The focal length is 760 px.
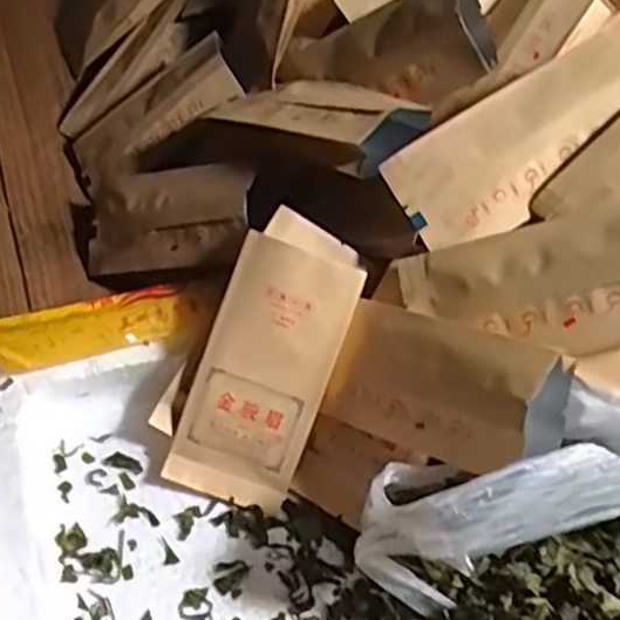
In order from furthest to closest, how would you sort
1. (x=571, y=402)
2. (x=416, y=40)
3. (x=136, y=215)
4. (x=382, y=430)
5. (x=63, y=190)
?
(x=63, y=190) > (x=136, y=215) > (x=416, y=40) > (x=382, y=430) > (x=571, y=402)

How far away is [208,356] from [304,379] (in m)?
0.04

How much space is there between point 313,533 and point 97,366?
11.8 cm

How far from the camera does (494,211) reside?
0.31 m

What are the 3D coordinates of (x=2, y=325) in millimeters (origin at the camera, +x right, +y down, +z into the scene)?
(-130, 7, 322)

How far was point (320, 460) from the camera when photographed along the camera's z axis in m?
0.33

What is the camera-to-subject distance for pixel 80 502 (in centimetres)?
31.7

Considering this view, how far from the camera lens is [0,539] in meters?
0.28

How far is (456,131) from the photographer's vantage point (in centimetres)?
31.5

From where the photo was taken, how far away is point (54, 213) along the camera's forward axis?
43.7 centimetres

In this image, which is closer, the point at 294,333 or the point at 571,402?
the point at 571,402

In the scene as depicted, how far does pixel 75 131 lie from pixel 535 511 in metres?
0.36

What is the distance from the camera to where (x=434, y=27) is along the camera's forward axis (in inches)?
13.71

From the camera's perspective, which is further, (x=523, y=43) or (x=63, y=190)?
(x=63, y=190)

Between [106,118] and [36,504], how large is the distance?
0.24 m

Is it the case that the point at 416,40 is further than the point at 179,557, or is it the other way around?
the point at 416,40

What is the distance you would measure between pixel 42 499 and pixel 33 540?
0.02m

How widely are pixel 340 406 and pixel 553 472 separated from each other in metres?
0.10

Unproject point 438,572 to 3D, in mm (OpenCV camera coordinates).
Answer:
(49, 100, 283)

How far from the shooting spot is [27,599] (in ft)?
0.90

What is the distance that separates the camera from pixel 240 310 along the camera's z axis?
314 millimetres

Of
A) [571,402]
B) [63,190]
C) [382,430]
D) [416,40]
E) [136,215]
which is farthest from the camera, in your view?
[63,190]

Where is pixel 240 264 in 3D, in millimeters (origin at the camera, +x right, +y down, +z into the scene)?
(-29, -19, 314)
